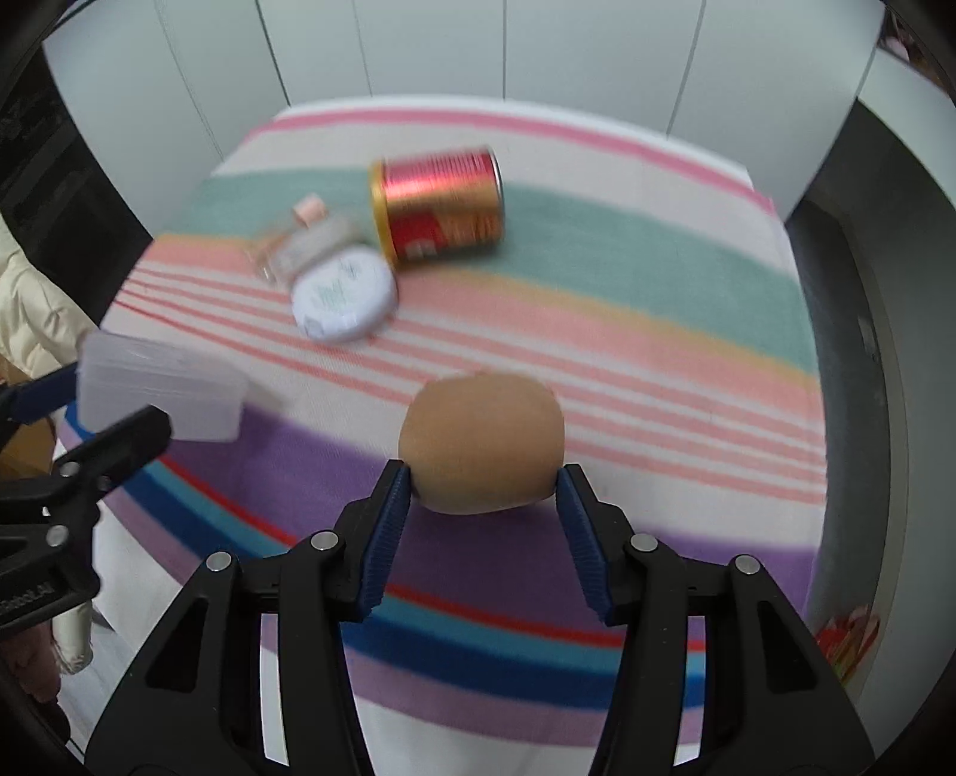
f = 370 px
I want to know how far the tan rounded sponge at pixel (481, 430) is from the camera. Approx. 11.7 centimeters.
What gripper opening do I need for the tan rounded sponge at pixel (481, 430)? Approx. 5.6 centimeters.
